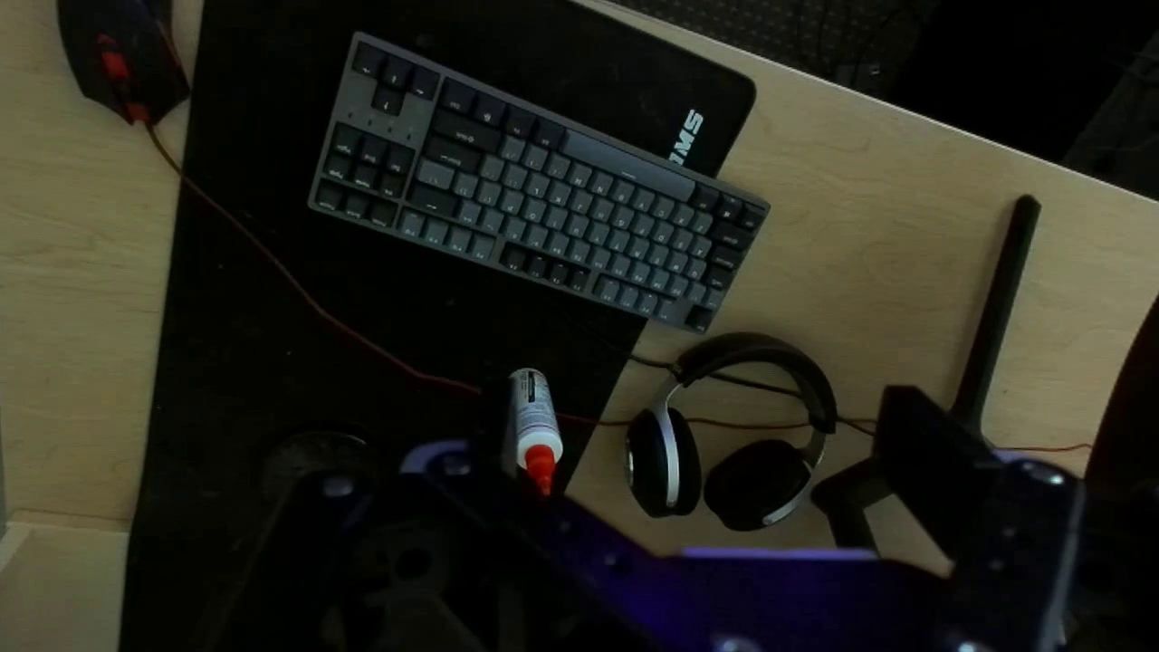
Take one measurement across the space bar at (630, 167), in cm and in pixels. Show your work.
Physical size ≈ 11.2 cm
Edge pixels: (565, 141), (692, 192)
Size in the image = sqrt((692 - 565)^2 + (192 - 141)^2) = 137 px
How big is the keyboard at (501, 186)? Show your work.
Physical size ≈ 35.0 cm
Edge pixels: (330, 118), (732, 278)
Size in the image = sqrt((732 - 330)^2 + (278 - 118)^2) = 433 px
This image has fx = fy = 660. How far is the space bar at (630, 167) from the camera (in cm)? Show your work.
Distance = focal length * physical size / size in the image = 660 * 11.2 / 137 = 54.0 cm
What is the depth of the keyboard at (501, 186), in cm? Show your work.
Distance = focal length * physical size / size in the image = 660 * 35.0 / 433 = 53.3 cm
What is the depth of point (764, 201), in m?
0.566
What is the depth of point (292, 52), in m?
0.473
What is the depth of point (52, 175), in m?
0.485
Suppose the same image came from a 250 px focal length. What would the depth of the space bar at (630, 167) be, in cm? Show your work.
Distance = focal length * physical size / size in the image = 250 * 11.2 / 137 = 20.4 cm
